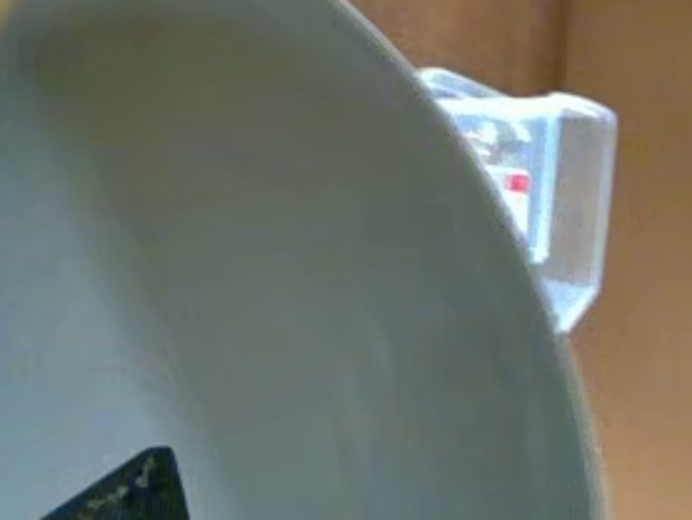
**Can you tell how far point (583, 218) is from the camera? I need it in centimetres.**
79.6

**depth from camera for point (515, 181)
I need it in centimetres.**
52.1

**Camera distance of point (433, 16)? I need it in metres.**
0.572

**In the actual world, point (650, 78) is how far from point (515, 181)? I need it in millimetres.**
585

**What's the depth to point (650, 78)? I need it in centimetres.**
99.8

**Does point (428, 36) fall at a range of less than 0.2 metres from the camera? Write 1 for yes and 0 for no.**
0

